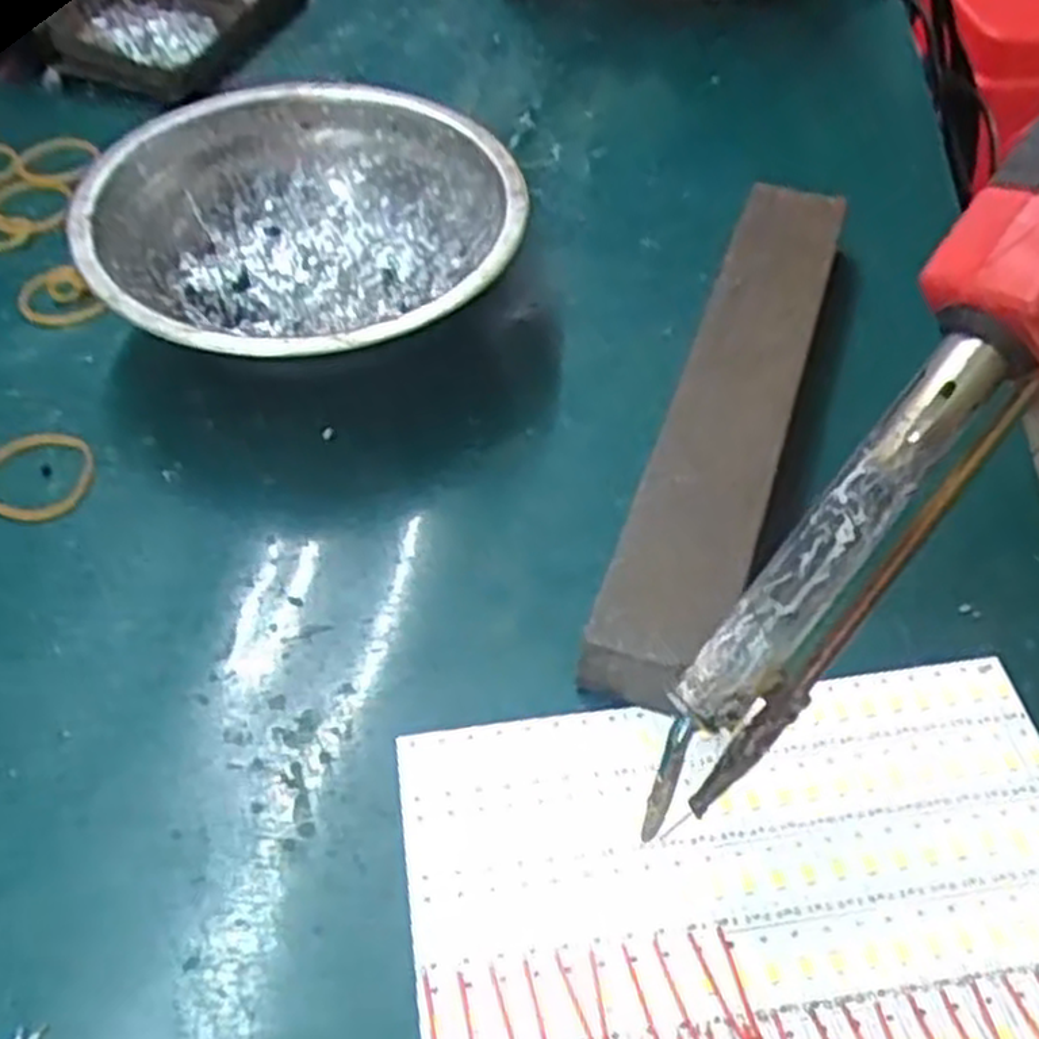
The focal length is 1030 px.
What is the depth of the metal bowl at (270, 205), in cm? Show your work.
Edges: (66, 220), (527, 220)
Physical size ≈ 13.8 cm
Size in the image = 527 - 66 = 461 px
Depth = focal length · physical size / size in the image = 1030 · 13.8 / 461 = 30.8 cm
